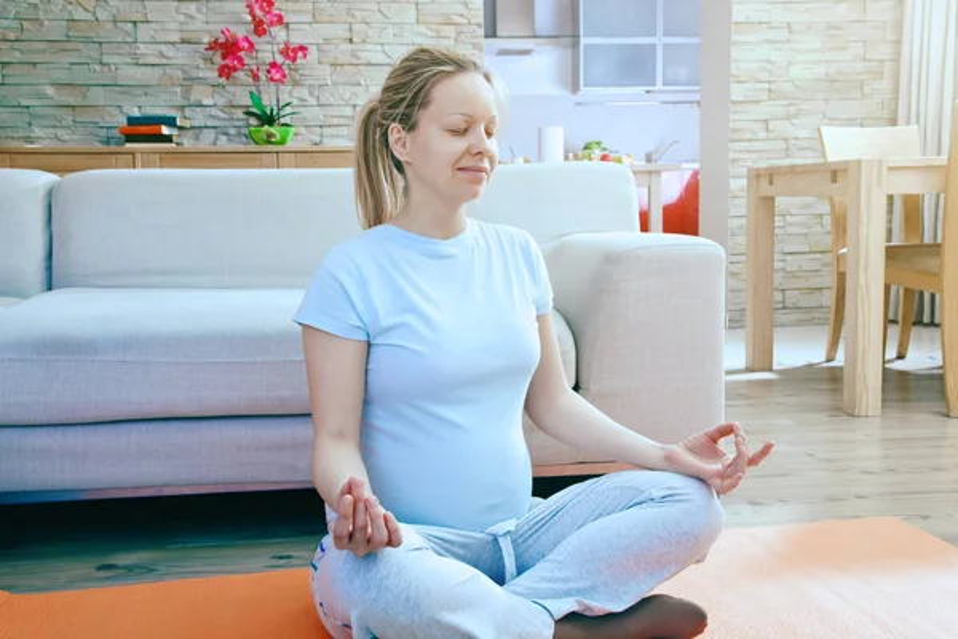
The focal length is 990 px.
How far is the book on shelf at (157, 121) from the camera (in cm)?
414.8
